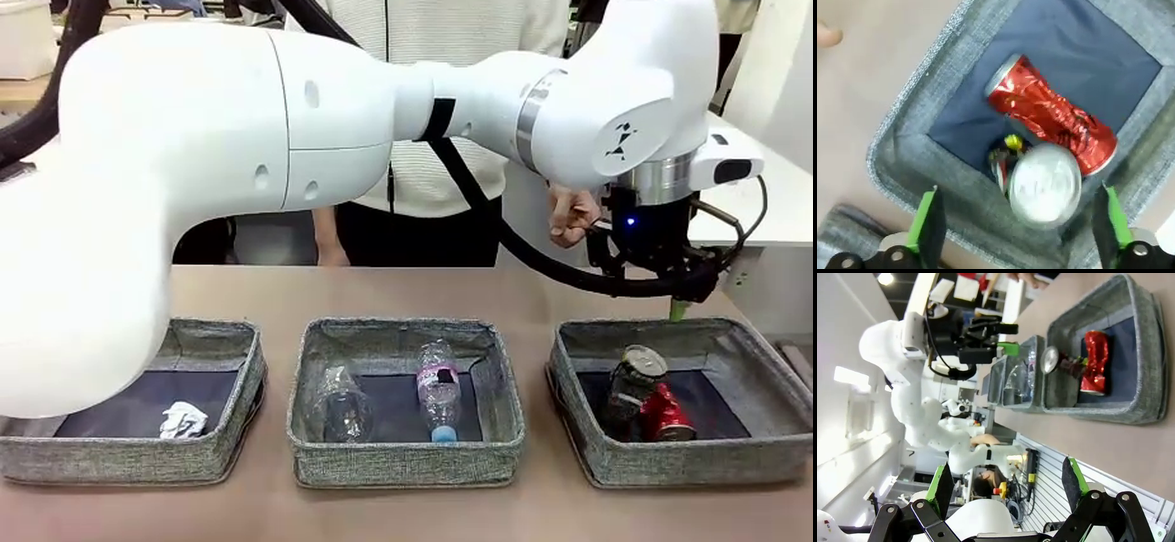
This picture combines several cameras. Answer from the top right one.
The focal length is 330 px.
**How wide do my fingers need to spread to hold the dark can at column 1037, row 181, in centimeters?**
5.3 centimeters

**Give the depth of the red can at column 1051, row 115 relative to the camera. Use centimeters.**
30.0 centimeters

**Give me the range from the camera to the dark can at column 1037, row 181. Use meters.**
0.216 meters

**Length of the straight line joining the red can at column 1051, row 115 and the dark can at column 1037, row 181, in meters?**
0.097 meters

